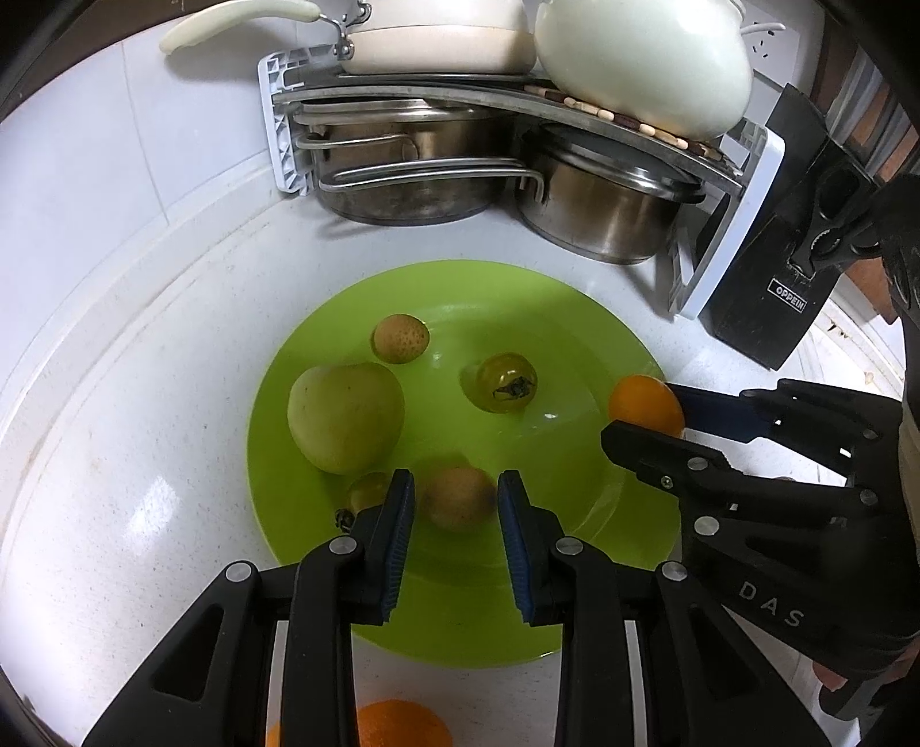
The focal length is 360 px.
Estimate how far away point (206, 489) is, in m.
0.15
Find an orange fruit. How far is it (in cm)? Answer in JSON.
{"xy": [640, 400], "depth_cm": 12.9}
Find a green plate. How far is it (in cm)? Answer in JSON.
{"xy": [455, 616], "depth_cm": 11.5}
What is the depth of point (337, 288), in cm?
23.1
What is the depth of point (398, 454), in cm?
16.2
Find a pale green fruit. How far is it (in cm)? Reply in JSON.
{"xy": [346, 413], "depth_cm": 12.6}
